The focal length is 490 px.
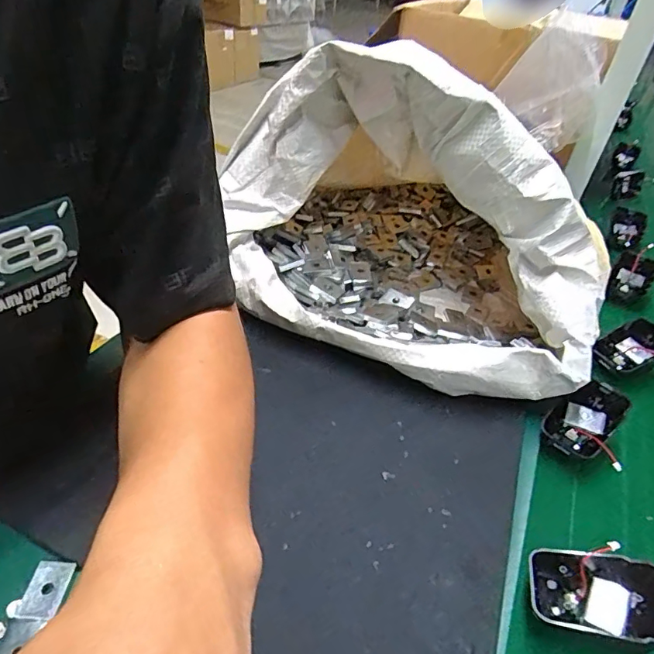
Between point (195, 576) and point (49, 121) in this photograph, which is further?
point (49, 121)

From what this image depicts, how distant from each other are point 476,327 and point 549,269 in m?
0.09

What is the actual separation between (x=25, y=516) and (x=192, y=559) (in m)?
0.19

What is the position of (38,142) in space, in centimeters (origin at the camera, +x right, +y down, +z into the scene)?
(-11.3, -7.2, 19.1)

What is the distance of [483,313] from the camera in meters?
0.49

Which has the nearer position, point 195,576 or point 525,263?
point 195,576

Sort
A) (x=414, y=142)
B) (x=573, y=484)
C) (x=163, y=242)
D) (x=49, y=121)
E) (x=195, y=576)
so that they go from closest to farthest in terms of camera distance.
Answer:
(x=195, y=576) → (x=49, y=121) → (x=163, y=242) → (x=573, y=484) → (x=414, y=142)

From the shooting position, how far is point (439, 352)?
1.265ft

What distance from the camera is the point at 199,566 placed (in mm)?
152

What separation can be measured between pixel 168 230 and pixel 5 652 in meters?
0.22

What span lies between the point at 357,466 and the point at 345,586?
0.269 feet

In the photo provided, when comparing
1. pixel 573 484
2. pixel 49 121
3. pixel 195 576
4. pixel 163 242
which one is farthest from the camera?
pixel 573 484

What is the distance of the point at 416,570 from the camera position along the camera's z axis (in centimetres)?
28.3

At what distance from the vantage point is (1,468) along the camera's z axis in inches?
11.43

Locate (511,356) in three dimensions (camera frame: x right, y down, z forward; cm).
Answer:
(14.1, 2.2, 37.4)

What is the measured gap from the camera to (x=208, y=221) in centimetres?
28.5

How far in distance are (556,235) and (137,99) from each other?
1.022ft

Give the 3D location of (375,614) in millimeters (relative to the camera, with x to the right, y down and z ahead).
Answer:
(26, 155, 263)

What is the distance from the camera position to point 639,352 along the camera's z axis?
46.3 cm

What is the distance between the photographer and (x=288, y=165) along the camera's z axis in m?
0.44

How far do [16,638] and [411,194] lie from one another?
57.9 centimetres

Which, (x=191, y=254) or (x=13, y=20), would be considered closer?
(x=13, y=20)

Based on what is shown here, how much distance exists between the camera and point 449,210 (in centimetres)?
63.6
